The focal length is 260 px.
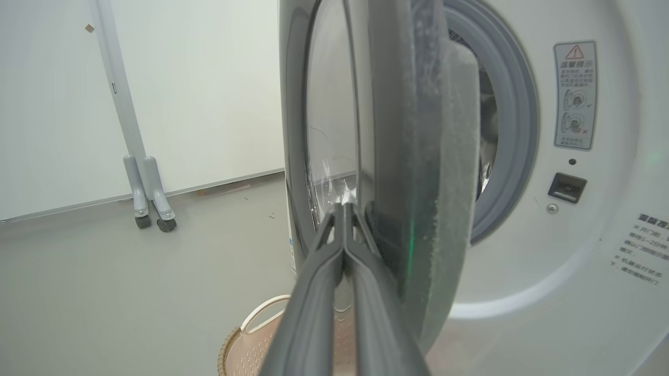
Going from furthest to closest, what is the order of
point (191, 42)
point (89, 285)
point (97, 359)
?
point (191, 42) → point (89, 285) → point (97, 359)

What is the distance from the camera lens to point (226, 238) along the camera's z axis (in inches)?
37.32

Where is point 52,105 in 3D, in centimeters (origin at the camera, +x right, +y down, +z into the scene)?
(-96.9, -35.6, 83.6)

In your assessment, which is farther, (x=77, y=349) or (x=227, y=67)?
(x=227, y=67)

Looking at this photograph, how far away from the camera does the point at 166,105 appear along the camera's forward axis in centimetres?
95.7

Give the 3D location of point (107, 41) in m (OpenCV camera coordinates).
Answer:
(-0.764, -0.569, 0.830)

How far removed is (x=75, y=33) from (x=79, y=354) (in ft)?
3.262

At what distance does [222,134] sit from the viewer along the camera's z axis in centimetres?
109.1

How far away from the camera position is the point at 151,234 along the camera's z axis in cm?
98.7

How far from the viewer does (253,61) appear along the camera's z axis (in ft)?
3.482

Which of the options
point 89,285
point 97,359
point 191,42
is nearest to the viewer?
point 97,359

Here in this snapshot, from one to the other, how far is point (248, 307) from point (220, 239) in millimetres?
374

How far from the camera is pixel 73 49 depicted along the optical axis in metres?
0.813

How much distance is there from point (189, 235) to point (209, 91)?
57.5 cm

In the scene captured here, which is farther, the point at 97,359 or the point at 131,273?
the point at 131,273

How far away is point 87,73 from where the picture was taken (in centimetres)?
85.4

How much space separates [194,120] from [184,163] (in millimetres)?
180

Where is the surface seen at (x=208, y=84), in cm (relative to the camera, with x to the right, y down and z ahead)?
(-49.1, -49.2, 100.6)

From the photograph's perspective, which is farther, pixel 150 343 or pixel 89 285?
pixel 89 285

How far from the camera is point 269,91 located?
113.1 centimetres

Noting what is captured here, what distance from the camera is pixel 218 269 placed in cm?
79.9

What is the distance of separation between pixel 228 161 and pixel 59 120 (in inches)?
22.96

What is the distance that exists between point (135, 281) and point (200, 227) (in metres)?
0.321
